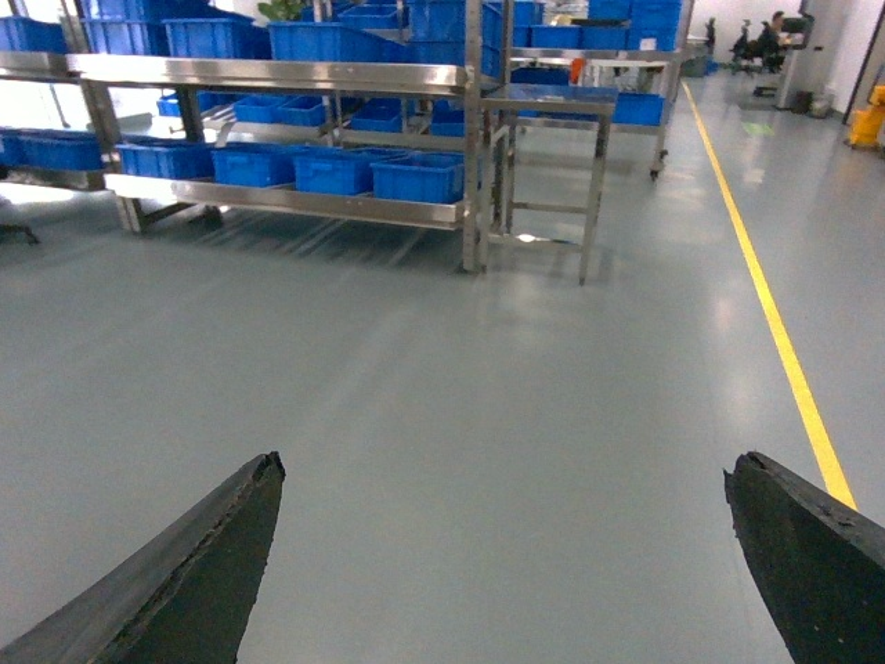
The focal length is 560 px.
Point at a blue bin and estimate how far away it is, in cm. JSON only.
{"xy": [422, 179], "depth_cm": 236.3}
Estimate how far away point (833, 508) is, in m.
0.08
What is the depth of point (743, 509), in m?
0.10
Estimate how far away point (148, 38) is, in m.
2.47
